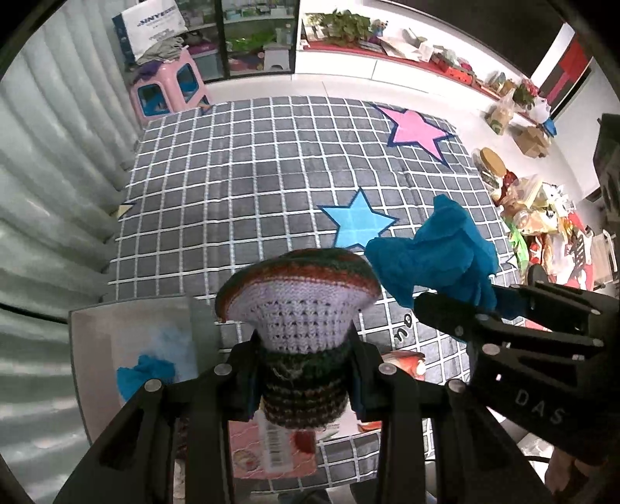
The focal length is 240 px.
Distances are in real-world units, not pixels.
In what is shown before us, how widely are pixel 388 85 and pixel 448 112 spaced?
0.545m

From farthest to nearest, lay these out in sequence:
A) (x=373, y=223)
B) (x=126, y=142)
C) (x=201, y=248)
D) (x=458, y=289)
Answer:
(x=126, y=142)
(x=373, y=223)
(x=201, y=248)
(x=458, y=289)

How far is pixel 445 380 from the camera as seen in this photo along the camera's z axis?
0.996 ft

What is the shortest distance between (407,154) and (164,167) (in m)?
0.493

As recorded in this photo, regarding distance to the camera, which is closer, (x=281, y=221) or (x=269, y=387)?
(x=269, y=387)

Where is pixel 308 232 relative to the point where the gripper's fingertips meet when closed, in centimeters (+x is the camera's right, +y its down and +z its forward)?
(0.8, -8.3, 22.8)

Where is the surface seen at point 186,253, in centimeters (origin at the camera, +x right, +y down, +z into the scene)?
(-17.8, -1.6, 33.3)

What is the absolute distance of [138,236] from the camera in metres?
0.331

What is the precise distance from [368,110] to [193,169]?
40.0cm

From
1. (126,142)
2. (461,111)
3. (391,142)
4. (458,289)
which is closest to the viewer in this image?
(458,289)

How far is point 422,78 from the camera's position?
1222 millimetres

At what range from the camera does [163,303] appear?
224 mm

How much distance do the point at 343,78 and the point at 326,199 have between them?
1.557 metres

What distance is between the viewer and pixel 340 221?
1.213 ft

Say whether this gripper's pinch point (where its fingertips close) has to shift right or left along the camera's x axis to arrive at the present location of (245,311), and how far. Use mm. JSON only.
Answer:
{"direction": "left", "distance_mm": 21}

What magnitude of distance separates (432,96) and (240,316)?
2224mm

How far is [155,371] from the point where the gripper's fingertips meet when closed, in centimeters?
21.8

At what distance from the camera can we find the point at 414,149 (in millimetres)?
439

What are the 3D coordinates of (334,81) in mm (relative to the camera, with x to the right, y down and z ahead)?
(223, -1310, 1327)

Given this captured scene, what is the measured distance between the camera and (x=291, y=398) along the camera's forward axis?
72 mm

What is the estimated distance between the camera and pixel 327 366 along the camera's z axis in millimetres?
76

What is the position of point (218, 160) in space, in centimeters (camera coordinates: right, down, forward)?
(-15.6, -19.0, 38.6)

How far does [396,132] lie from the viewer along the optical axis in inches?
17.57

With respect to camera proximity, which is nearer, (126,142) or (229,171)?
(229,171)

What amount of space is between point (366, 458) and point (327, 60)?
187.1 cm

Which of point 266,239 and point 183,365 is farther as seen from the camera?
point 266,239

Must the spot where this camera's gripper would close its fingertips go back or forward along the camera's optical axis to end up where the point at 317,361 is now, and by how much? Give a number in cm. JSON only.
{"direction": "back", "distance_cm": 5.5}
